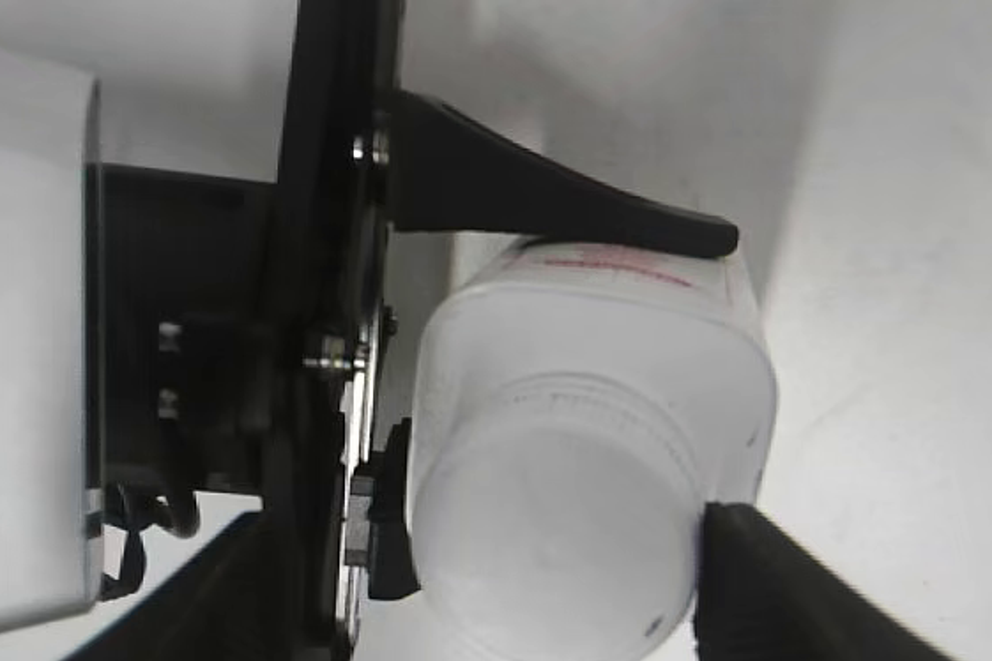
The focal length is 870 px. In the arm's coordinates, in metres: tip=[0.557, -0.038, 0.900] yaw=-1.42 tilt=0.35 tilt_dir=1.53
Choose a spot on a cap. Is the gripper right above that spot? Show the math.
Cap: pixel (552, 532)
Going straight down, the gripper lands at: (494, 573)
Gap right in the picture ≈ 0.008 m
Gap up in the picture ≈ 0.007 m
Picture right, in the arm's axes = (cos(yaw), sin(yaw)) = (cos(-1.42), sin(-1.42)) = (0.150, -0.989)
Picture up, in the arm's axes = (-sin(yaw), cos(yaw)) = (0.989, 0.150)
Move = gap right · picture right + gap up · picture up = 0.008 · (0.150, -0.989) + 0.007 · (0.989, 0.150) = (0.008, -0.007) m
New position = tip + move = (0.557, -0.038) + (0.008, -0.007) = (0.565, -0.045) m
Distance to move = √(0.008² + (-0.007)²) = 0.011 m
Lined up (within 0.02 m)? 0.011 < 0.02, so yes
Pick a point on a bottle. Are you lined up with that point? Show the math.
Bottle: pixel (640, 310)
Going straight down, the gripper lands at: (494, 573)
Gap right in the picture ≈ 0.013 m
Gap up in the picture ≈ 0.030 m
Picture right, in the arm's axes = (cos(yaw), sin(yaw)) = (cos(-1.42), sin(-1.42)) = (0.150, -0.989)
Picture up, in the arm's axes = (-sin(yaw), cos(yaw)) = (0.989, 0.150)
Move = gap right · picture right + gap up · picture up = 0.013 · (0.150, -0.989) + 0.030 · (0.989, 0.150) = (0.032, -0.008) m
New position = tip + move = (0.557, -0.038) + (0.032, -0.008) = (0.589, -0.046) m
Distance to move = √(0.032² + (-0.008)²) = 0.033 m
Lined up (within 0.02 m)? 0.033 ≥ 0.02, so no
